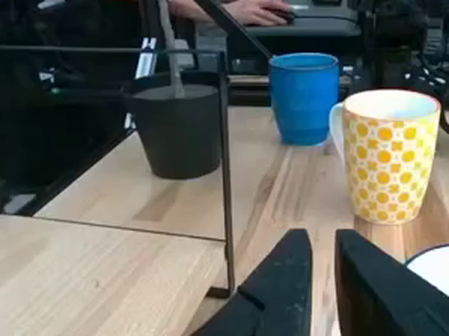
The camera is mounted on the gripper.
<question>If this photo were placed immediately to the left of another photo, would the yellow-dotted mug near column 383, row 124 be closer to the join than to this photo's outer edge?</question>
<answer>yes</answer>
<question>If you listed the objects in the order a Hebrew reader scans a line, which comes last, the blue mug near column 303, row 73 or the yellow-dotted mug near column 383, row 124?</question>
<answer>the blue mug</answer>
